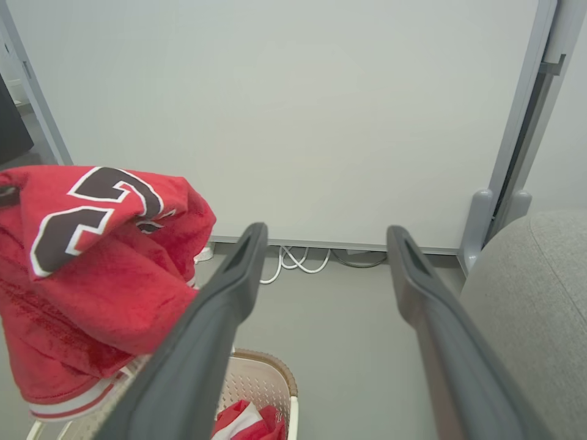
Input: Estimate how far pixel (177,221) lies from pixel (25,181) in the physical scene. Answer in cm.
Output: 8.5 cm
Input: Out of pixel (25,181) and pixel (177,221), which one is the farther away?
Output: Pixel (177,221)
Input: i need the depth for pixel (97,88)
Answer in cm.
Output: 64.6 cm
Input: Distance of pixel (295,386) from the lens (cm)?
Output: 37.4 cm
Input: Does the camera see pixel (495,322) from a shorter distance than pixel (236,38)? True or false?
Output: True
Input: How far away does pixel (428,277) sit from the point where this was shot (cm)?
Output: 7.7 cm
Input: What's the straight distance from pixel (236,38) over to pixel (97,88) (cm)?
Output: 32.4 cm
